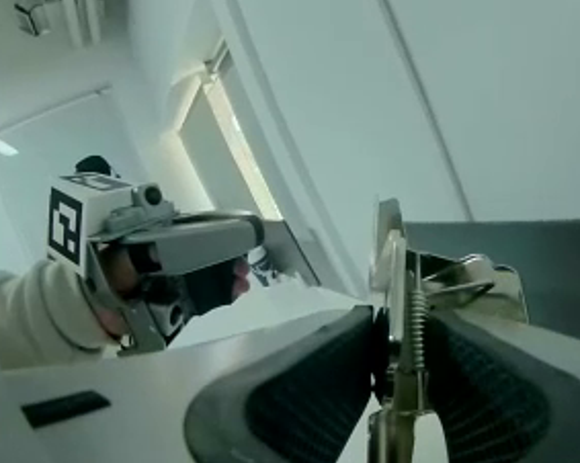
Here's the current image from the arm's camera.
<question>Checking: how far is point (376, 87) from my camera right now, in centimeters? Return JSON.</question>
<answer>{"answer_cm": 60.4}</answer>
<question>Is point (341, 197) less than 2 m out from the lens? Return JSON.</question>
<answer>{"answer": true}</answer>
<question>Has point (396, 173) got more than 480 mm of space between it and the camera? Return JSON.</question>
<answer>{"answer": true}</answer>
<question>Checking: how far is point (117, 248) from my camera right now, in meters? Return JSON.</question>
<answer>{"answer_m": 0.266}</answer>
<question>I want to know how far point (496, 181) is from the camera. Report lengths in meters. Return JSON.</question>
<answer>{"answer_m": 0.475}</answer>
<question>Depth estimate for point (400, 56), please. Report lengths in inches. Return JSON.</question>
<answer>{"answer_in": 20.1}</answer>
